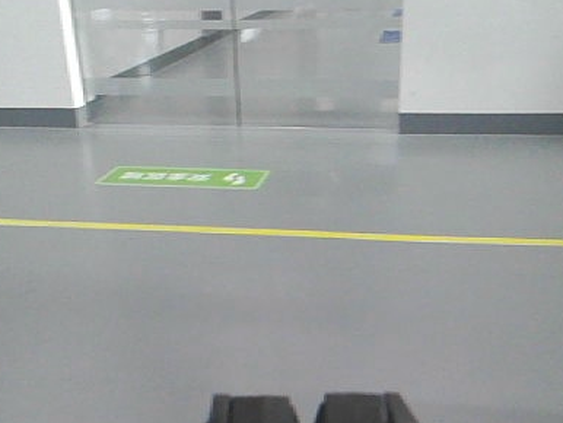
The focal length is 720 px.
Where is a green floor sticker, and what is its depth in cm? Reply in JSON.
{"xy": [248, 180], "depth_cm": 309.1}
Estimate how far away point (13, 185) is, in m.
3.103
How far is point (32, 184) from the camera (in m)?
3.116
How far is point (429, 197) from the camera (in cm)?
282.9
